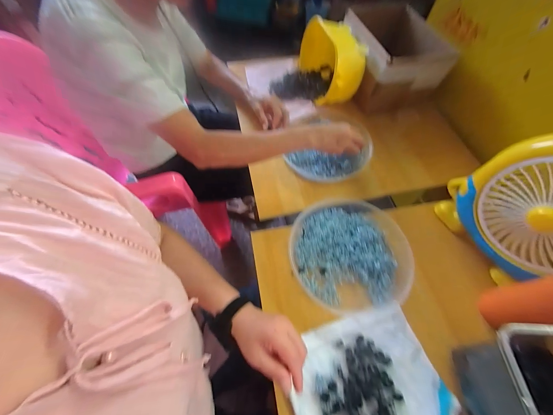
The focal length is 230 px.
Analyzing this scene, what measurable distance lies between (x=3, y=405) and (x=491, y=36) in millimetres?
946

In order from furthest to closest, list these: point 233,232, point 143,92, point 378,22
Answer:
point 233,232
point 378,22
point 143,92

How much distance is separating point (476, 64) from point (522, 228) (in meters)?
0.468

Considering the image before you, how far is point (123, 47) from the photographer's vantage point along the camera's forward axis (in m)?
0.364

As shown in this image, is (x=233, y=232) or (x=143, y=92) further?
(x=233, y=232)

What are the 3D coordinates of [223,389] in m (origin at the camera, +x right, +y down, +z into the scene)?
(-0.112, 0.380, 0.488)

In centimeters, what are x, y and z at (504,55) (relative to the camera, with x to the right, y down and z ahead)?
(53.3, -35.4, 54.5)

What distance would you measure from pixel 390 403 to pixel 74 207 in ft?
1.610

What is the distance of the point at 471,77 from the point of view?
2.069 feet

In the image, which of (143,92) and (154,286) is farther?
(143,92)

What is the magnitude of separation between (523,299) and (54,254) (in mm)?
595

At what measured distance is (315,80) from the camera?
2.367 feet

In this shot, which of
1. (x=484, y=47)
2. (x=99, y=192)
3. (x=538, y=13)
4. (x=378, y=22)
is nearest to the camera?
(x=99, y=192)

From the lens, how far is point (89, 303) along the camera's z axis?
0.202 m

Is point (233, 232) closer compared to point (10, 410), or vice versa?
point (10, 410)

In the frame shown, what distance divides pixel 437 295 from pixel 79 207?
624mm

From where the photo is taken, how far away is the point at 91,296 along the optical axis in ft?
0.678

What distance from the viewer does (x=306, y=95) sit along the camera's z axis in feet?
2.328

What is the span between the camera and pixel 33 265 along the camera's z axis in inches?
6.91

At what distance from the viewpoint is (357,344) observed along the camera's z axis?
390mm

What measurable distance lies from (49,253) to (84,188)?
0.088 m

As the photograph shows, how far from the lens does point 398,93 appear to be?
62.8cm

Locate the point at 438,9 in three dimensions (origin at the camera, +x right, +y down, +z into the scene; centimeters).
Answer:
(45.4, -55.3, 65.3)
